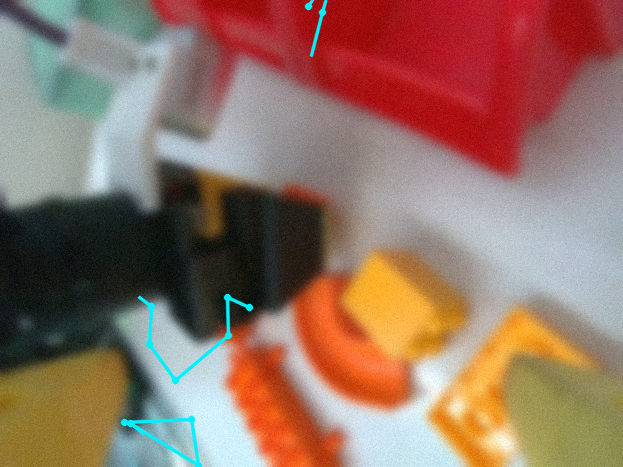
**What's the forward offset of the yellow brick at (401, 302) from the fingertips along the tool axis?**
The remaining forward travel before the fingers are even with the yellow brick at (401, 302) is 6.0 centimetres.

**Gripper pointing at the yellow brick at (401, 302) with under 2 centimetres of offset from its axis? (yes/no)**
No

